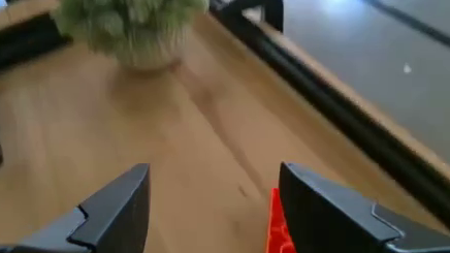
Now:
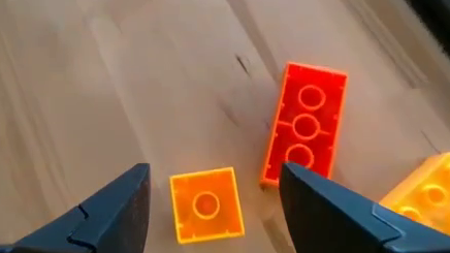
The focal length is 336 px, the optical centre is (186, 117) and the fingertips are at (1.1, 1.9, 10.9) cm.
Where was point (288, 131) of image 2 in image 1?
[279, 234]
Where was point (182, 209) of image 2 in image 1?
out of view
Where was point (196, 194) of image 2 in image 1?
out of view
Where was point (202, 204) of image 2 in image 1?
out of view
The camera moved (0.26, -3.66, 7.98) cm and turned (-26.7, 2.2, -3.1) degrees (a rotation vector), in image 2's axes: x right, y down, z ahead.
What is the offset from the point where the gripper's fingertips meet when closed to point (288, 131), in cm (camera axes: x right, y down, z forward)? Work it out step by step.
Match in image 1: (279, 234)
Lens distortion: small
Corrected for the turn = (279, 234) rotated by (26.7, -2.2, 3.1) degrees = (259, 77)
Disparity in y = 77 − 131 = -54 px
Pixels from centre = 77 − 117 = -40 px
Depth = (focal length × move down − pixels from centre × move ahead) / disparity = (336 × (-3.66) − (-40) × 7.98) / (-54) = (-1229.76 − (-319.2)) / (-54) = -910.56 / (-54) = 16.9 cm
Right of the camera = (x − centre x) × depth / focal length = (288 − 186) × 16.9 / 336 = 5.1 cm
Down from the camera = (y − centre y) × depth / focal length = (131 − 117) × 16.9 / 336 = 0.7 cm
From the fingertips = (right, down, depth) − fingertips = (5.1, 0.7, 16.9) − (1.1, 1.9, 10.9) = (4.0, -1.2, 6.0) cm
Between the fingers? no
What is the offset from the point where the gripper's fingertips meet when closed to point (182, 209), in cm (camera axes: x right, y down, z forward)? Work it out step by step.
Match in image 1: out of view, so can't triangulate
Estimated depth ≈ 16.4 cm
Right of the camera = (x − centre x) × depth / focal length = (182 − 186) × 16.4 / 336 = -0.2 cm
Down from the camera = (y − centre y) × depth / focal length = (209 − 117) × 16.4 / 336 = 4.5 cm
From the fingertips = (right, down, depth) − fingertips = (-0.2, 4.5, 16.4) − (1.1, 1.9, 10.9) = (-1.3, 2.6, 5.5) cm
Between the fingers? no
